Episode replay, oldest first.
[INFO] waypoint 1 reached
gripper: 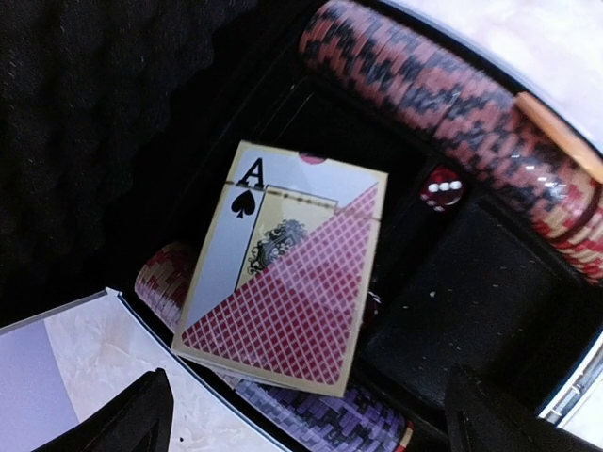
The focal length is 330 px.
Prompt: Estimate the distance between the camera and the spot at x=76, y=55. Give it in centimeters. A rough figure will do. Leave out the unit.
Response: 7

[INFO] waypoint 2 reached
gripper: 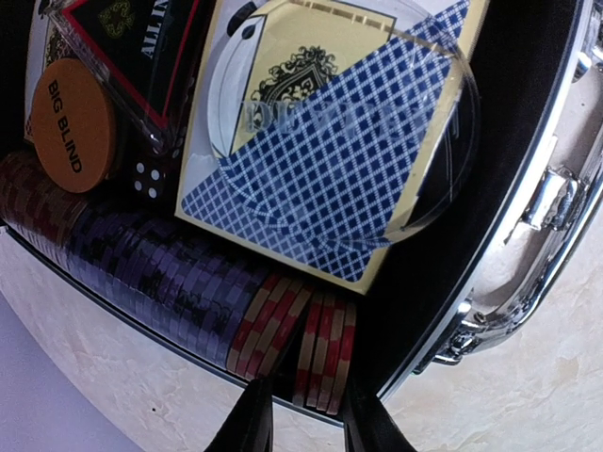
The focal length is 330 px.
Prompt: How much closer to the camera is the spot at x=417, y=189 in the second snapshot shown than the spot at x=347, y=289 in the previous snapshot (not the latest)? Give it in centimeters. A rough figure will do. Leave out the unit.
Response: 5

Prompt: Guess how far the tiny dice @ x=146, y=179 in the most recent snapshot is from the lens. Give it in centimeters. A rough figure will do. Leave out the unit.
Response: 11

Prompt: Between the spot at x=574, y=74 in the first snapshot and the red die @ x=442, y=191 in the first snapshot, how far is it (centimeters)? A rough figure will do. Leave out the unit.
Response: 12

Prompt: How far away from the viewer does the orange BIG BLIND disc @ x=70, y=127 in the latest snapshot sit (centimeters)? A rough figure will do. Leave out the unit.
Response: 9

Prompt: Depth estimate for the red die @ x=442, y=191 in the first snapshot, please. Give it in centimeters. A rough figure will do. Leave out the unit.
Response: 13

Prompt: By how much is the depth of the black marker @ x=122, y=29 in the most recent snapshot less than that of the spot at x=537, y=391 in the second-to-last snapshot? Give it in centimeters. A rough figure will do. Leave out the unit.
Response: 3

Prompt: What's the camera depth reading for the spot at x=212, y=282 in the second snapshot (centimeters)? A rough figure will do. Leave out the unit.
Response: 10

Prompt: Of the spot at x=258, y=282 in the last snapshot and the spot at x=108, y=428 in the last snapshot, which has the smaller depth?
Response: spot at x=258, y=282 in the last snapshot

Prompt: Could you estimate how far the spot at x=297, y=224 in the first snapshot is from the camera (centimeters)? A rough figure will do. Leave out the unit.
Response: 13

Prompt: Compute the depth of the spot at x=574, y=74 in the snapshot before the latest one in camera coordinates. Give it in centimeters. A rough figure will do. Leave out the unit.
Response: 13

